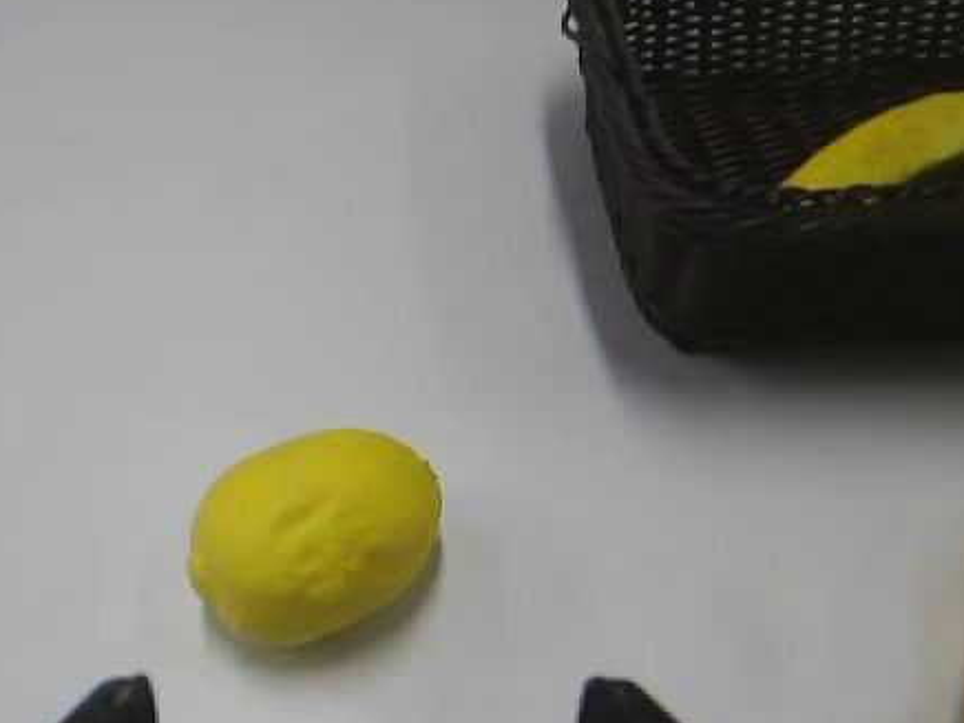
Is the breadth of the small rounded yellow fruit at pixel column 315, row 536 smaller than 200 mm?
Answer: Yep
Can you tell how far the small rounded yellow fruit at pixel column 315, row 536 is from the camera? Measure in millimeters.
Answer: 324
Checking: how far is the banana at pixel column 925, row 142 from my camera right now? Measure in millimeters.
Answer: 407
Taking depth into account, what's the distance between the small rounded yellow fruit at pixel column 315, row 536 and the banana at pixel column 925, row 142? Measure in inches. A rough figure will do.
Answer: 11
